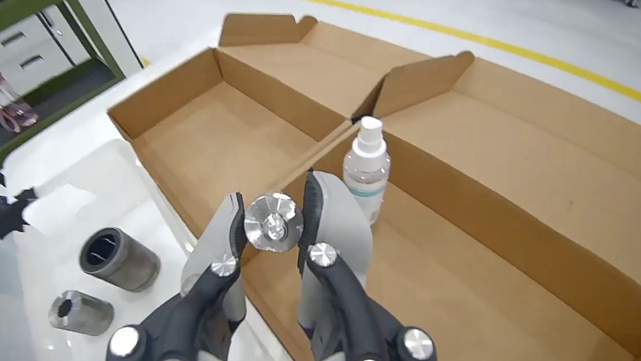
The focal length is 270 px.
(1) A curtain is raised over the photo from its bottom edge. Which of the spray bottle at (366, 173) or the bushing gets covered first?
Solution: The bushing.
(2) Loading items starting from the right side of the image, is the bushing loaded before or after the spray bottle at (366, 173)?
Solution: After.
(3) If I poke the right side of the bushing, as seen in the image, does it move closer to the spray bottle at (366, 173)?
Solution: No.
